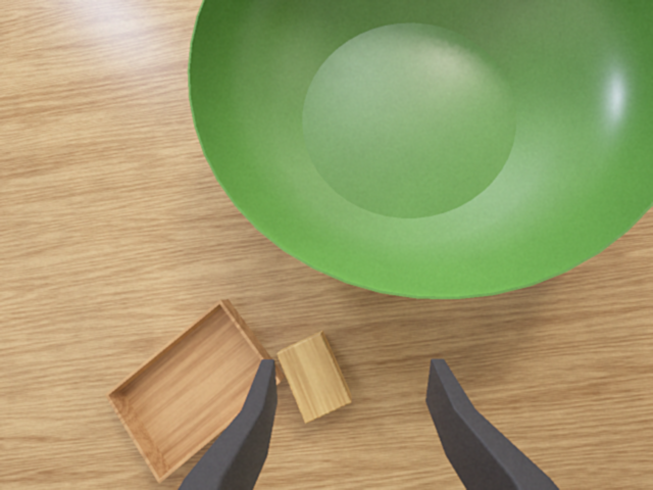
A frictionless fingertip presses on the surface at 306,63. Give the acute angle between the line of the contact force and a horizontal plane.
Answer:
63 deg
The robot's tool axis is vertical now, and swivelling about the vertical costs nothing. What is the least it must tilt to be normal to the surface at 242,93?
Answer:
44 deg
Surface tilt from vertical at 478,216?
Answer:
63 deg
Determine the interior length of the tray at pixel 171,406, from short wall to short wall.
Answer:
9 cm
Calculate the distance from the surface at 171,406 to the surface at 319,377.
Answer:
10 cm
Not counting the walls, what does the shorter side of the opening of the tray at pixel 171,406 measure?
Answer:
6 cm
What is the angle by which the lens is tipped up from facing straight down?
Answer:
10 deg
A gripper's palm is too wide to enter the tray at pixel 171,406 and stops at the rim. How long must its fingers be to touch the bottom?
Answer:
1 cm
